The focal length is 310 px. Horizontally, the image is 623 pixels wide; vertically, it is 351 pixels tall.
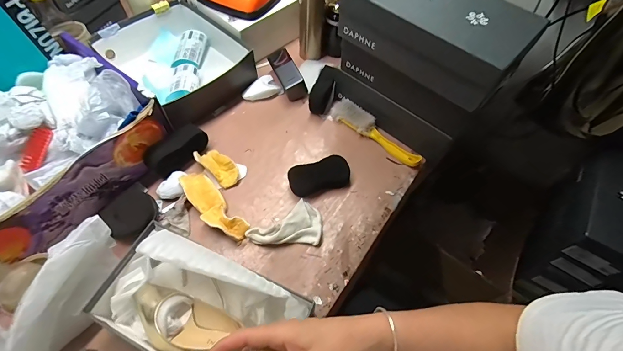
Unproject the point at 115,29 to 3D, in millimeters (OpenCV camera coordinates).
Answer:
(-477, -356, 764)

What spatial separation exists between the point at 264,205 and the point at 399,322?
1.162 feet

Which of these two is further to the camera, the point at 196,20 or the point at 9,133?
the point at 196,20

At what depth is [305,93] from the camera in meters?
0.762

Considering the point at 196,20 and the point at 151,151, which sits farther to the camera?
the point at 196,20

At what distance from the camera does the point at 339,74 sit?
72.4cm

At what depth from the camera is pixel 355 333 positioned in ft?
1.022

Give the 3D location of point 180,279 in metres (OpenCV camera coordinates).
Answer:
(-0.219, 0.174, 0.525)

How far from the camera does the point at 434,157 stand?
0.694 meters

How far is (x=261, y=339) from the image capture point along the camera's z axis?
306 millimetres

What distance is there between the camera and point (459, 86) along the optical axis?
1.621ft

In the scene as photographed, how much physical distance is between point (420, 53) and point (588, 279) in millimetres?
719

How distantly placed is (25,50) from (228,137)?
408mm

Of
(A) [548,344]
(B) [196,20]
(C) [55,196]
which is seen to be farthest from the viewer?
(B) [196,20]

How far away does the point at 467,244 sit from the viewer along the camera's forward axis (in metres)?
1.230

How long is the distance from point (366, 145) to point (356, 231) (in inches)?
8.21

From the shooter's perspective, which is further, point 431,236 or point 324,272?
point 431,236

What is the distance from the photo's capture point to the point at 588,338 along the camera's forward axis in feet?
0.772

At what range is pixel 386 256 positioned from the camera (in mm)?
995

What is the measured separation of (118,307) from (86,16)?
0.751m

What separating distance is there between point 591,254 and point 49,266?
98.6 centimetres

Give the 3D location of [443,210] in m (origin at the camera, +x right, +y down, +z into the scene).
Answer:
(0.528, 0.142, 1.254)

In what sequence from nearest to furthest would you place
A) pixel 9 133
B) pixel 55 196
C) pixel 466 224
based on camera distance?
pixel 55 196
pixel 9 133
pixel 466 224
